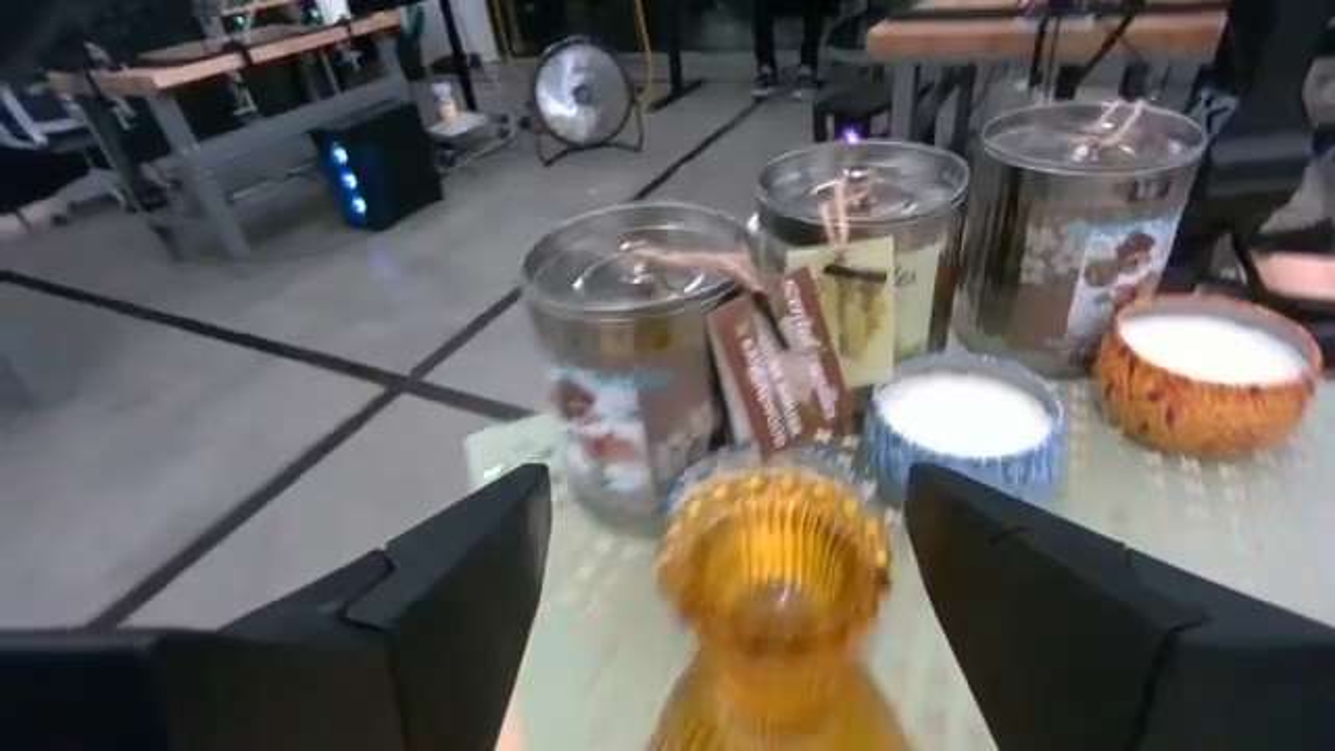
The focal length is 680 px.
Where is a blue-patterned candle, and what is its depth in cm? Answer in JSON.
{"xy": [966, 416], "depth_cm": 22.7}
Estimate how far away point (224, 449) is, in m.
1.990
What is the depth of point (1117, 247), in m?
0.254
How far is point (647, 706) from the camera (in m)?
0.193
